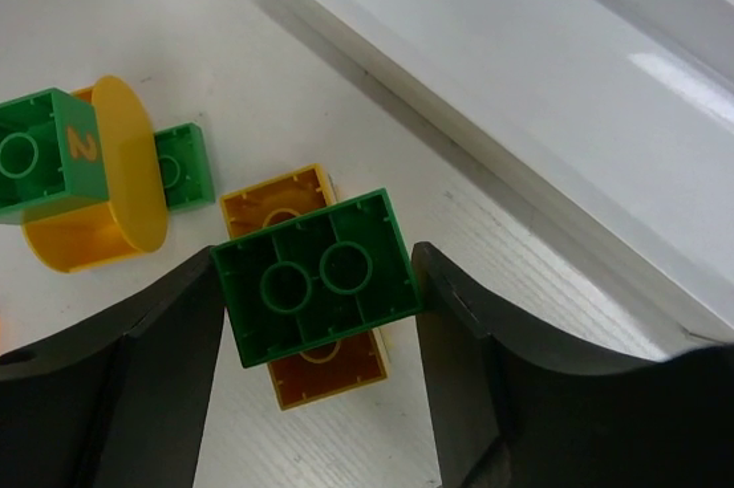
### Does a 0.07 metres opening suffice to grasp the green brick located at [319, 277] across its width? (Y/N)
Y

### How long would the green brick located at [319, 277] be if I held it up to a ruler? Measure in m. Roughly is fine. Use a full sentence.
Lengthwise, the green brick located at [319, 277] comes in at around 0.05 metres.

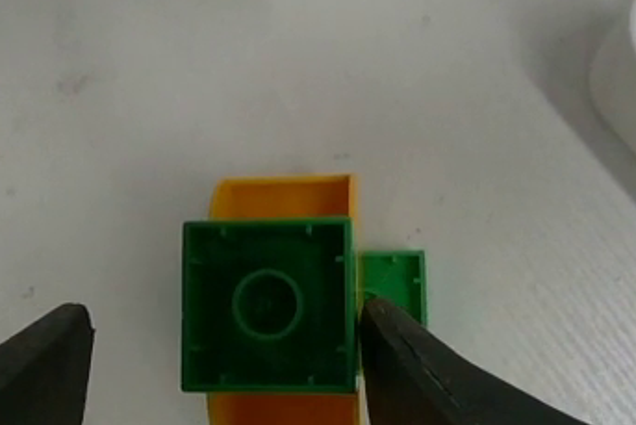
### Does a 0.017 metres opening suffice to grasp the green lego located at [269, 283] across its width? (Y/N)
N

